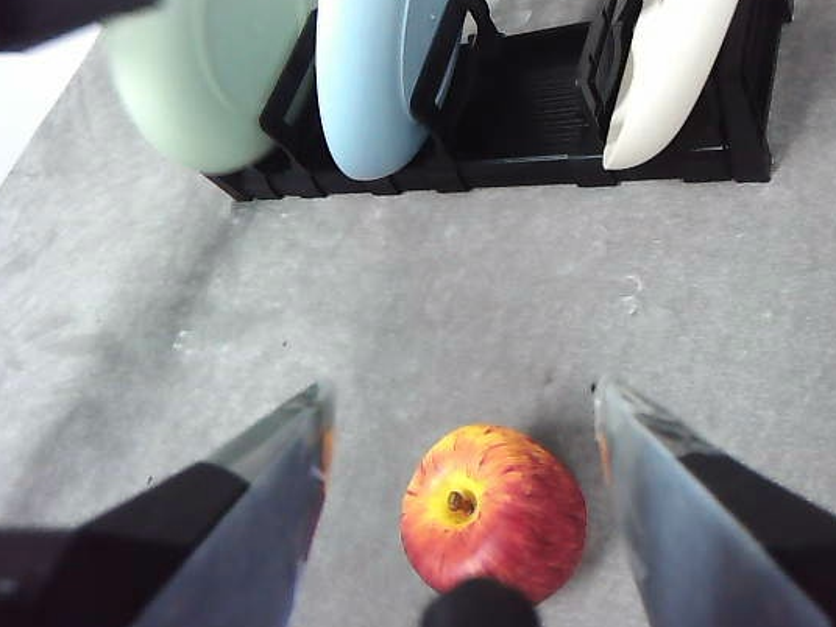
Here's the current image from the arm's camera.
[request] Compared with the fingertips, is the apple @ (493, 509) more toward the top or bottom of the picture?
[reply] Bottom
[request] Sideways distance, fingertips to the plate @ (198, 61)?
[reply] Left: 6.1in
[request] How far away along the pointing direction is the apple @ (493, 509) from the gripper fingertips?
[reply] Roughly 3.8in
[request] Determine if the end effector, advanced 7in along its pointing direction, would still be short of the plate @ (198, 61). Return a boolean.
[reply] True
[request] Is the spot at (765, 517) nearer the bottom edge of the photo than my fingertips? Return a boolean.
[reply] True
